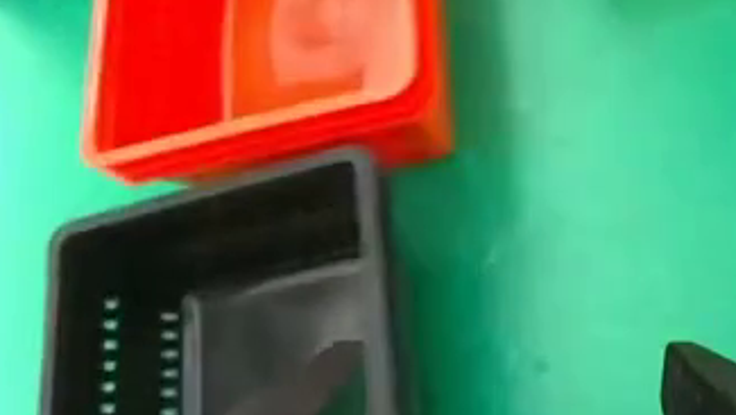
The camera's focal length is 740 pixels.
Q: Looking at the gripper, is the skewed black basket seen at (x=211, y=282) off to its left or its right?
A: The answer is left.
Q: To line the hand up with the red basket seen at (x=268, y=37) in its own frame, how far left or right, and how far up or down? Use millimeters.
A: The gripper should go 81 millimeters left and 38 millimeters up.
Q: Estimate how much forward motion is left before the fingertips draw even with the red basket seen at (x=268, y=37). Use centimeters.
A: Roughly 20.2 centimeters.
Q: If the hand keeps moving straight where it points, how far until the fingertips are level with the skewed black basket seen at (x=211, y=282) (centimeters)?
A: It's 14.9 centimeters.
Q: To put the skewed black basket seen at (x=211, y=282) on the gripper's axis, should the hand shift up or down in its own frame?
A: Move down.
